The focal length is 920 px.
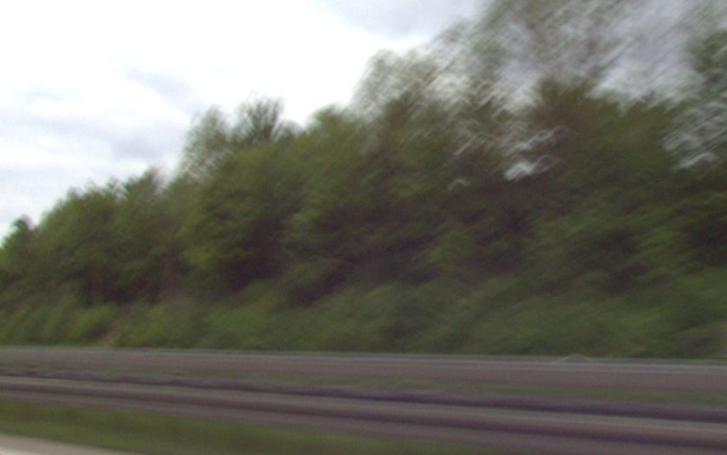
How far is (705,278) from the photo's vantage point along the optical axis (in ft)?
115

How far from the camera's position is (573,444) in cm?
717

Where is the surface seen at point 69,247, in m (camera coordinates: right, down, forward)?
(-24.68, 1.75, 79.42)

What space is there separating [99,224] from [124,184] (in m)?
3.91

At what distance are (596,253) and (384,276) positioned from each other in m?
13.8

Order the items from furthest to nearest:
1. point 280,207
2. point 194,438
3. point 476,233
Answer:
point 280,207, point 476,233, point 194,438

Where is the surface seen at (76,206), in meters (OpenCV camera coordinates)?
(-23.86, -1.61, 78.80)

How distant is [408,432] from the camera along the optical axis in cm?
841

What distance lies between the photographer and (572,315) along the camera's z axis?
131ft

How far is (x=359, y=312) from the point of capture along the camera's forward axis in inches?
1947

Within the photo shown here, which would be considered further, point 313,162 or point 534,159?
point 313,162

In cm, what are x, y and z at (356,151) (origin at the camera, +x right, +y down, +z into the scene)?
(-37, -412, 5332)

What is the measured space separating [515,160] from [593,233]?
948 cm

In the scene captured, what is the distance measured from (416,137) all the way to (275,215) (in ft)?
54.3

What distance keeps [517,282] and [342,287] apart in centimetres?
1310

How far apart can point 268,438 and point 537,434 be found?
4101 millimetres

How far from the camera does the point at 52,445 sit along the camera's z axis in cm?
1185

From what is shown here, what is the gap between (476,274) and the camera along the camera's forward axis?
47583 millimetres

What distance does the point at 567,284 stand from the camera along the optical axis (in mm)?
43568

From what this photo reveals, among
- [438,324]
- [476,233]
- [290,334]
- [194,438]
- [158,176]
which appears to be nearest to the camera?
[194,438]

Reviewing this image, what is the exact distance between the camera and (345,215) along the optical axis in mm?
54210

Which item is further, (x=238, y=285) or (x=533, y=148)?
(x=238, y=285)

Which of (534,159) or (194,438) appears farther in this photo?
(534,159)
